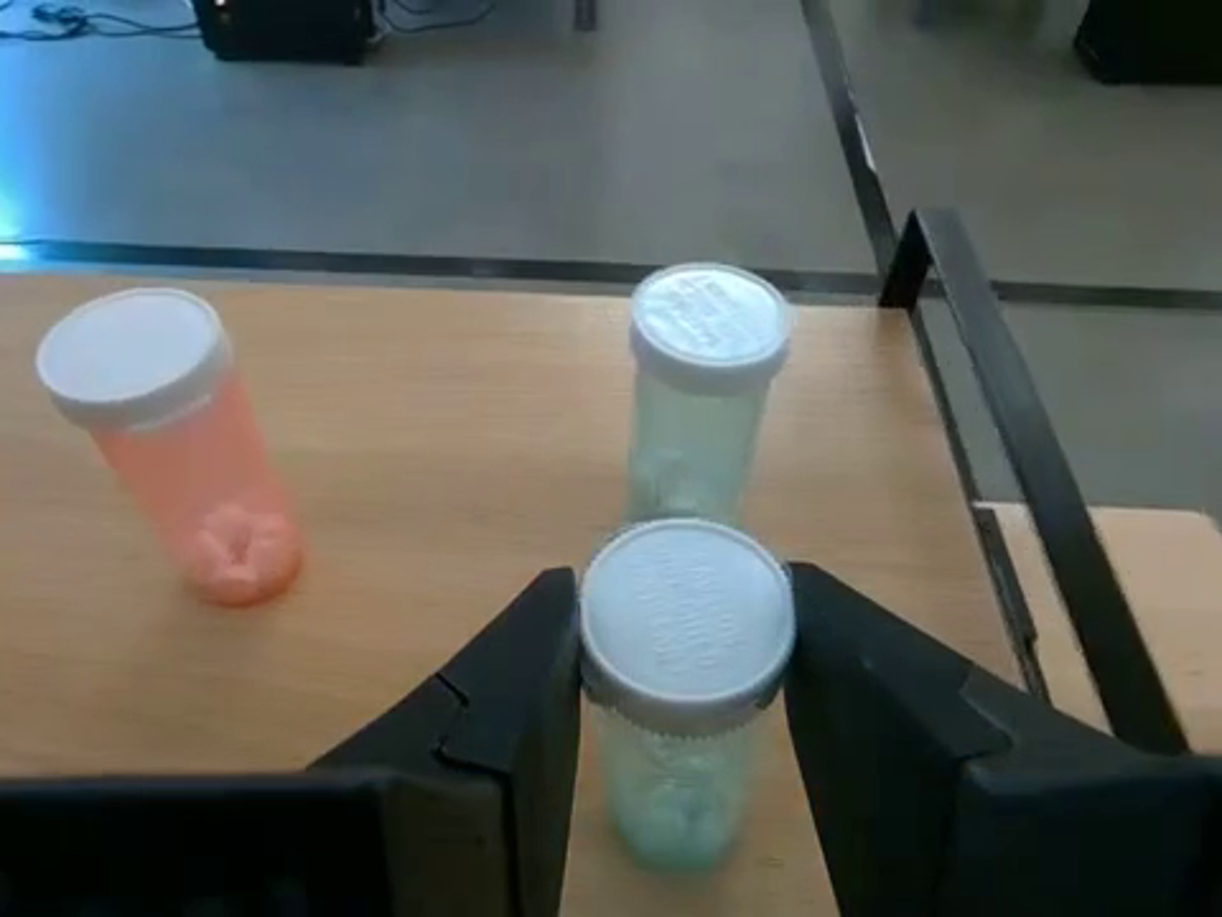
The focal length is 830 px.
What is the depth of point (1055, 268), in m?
1.857
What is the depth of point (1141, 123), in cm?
233.5
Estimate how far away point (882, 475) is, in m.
0.191
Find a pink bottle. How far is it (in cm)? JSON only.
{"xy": [136, 355], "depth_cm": 12.2}
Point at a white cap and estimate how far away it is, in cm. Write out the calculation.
Position in the image: (683, 587)
Opposite edges: (687, 520), (687, 734)
Span in pixels = 734 − 520 = 214 px
True span ≈ 2.6 cm
Distance from the camera = focal length × true span / span in pixels = 830 × 2.6 / 214 = 10.1 cm
